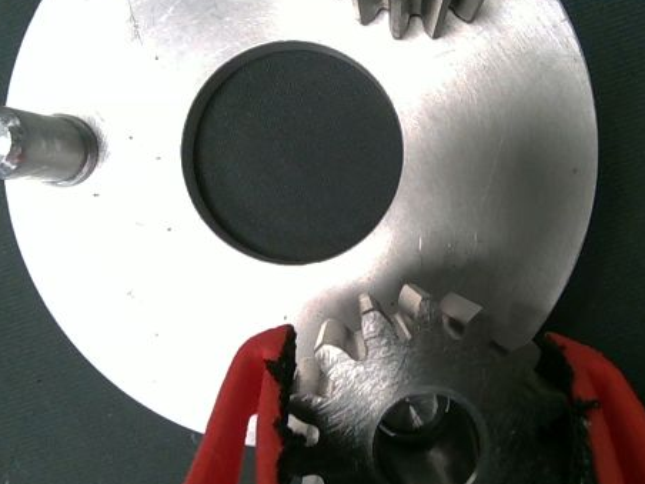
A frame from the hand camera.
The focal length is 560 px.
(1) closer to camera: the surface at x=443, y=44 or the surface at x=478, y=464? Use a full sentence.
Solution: Of the surface at x=443, y=44 and the surface at x=478, y=464, the lower depth value goes to the surface at x=478, y=464.
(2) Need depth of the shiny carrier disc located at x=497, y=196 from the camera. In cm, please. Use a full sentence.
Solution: The shiny carrier disc located at x=497, y=196 is at a depth of 12.1 centimeters.
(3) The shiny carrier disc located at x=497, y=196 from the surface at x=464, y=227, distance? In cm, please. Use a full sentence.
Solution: The 3D distance between the shiny carrier disc located at x=497, y=196 and the surface at x=464, y=227 comes to 1.0 centimeters.
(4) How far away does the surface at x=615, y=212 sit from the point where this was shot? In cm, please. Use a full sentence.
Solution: Seen from the camera, the surface at x=615, y=212 lies at a depth of 12.4 centimeters.
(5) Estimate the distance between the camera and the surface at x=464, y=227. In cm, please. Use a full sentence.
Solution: The surface at x=464, y=227 has a depth from the camera of 12.2 centimeters.
